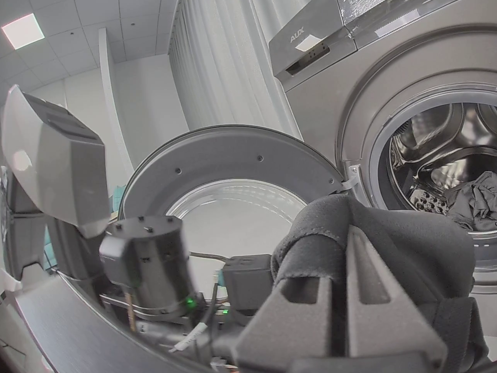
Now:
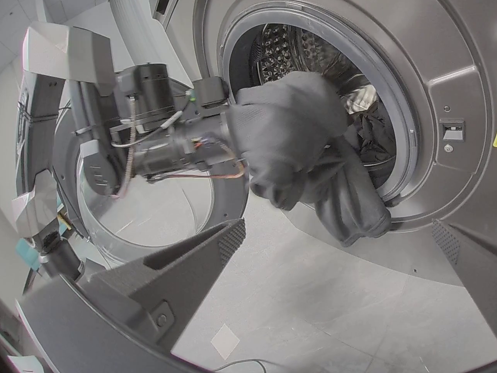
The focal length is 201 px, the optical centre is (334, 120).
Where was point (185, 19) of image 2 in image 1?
[338, 84]
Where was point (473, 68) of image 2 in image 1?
out of view
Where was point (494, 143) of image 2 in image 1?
out of view
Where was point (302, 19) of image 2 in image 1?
out of view
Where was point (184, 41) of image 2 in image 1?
[320, 106]
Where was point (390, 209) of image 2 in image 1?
out of view
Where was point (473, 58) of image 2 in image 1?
out of view
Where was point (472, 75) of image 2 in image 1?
out of view
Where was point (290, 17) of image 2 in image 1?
out of view
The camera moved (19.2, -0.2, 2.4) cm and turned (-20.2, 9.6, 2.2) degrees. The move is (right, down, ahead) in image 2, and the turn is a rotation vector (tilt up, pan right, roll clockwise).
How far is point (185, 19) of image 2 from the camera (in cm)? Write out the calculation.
In image 1: (338, 84)
Lens distortion: too large to triangulate
Depth by eye ≈ 26.2 cm
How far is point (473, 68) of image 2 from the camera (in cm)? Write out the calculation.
In image 1: out of view, so can't triangulate
Depth by eye ≈ 12.0 cm
